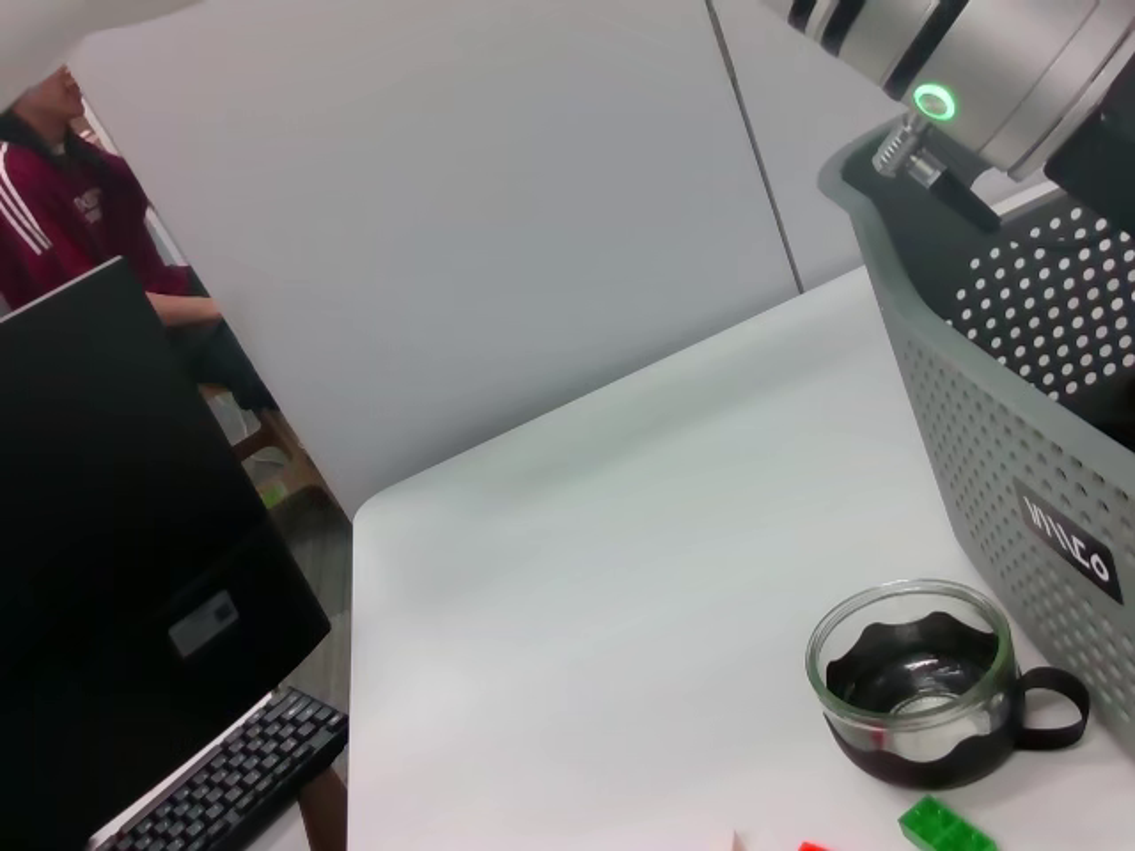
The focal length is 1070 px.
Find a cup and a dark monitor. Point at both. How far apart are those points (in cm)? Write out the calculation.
Cup: at (919, 687), depth ≈ 42.8 cm
Dark monitor: at (160, 607), depth ≈ 74.3 cm
Difference across the image ≈ 42.2 cm
Depth difference = 74.3 - 42.8 = 31.5 cm
Total distance = sqrt(difference across the image^2 + depth difference^2) = sqrt(42.2^2 + 31.5^2) = 52.7 cm
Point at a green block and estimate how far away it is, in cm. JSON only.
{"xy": [931, 825], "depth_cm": 37.3}
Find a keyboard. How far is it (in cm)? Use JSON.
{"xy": [250, 779], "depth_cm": 85.7}
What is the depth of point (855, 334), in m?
0.71
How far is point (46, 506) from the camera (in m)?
0.67
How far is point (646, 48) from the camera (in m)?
0.71
